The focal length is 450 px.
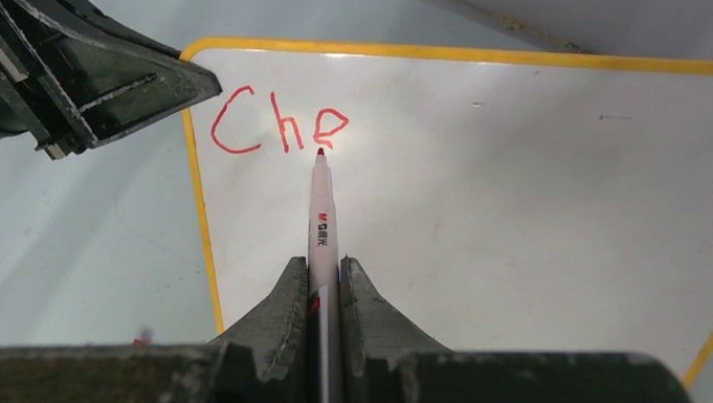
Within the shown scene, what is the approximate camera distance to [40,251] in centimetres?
46.0

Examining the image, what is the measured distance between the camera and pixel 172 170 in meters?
0.486

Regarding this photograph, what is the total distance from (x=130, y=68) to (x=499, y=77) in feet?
0.679

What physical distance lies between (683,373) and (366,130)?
0.277 m

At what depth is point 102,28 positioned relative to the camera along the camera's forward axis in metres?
0.252

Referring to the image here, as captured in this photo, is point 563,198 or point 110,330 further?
point 110,330

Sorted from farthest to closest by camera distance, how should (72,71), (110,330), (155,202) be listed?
(155,202), (110,330), (72,71)

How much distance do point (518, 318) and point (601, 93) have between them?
0.158 metres

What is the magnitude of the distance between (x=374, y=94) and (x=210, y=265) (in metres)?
0.180

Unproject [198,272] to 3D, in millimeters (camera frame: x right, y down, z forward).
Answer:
(-160, 72, 443)

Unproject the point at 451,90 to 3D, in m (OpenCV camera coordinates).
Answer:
(0.052, -0.060, 0.251)

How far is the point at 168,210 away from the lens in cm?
46.8

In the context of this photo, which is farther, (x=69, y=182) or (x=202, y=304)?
(x=69, y=182)

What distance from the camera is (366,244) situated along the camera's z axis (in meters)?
0.308

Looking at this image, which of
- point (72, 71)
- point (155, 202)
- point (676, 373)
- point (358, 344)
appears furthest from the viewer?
point (155, 202)

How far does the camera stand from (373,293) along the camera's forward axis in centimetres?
10.7

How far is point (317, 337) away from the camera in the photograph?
100 mm

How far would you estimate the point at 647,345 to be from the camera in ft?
1.025

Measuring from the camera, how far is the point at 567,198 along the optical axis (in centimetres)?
27.1

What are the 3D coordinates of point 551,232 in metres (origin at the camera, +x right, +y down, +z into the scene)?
(0.119, 0.020, 0.283)

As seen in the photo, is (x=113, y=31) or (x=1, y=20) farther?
(x=113, y=31)

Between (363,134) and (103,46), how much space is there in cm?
15.4

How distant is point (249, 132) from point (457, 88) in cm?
12.6
